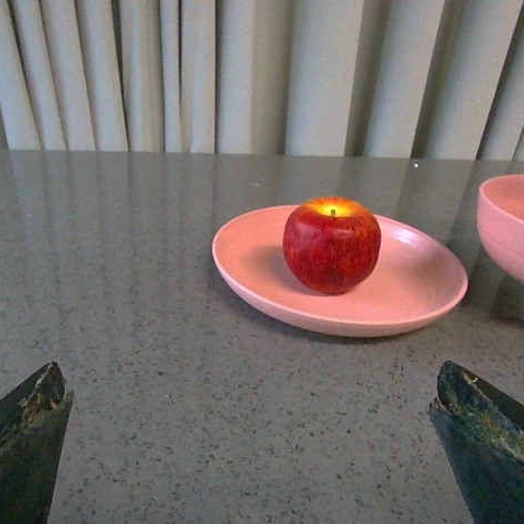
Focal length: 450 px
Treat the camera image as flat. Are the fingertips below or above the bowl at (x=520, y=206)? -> below
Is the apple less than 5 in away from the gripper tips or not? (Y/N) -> N
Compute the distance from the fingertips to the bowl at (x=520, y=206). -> 15.4 in
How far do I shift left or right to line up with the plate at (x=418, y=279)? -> 6.5 in right
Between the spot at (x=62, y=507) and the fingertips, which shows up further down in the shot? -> the spot at (x=62, y=507)
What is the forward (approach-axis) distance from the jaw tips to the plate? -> 9.0 in
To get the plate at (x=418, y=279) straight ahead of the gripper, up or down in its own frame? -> down
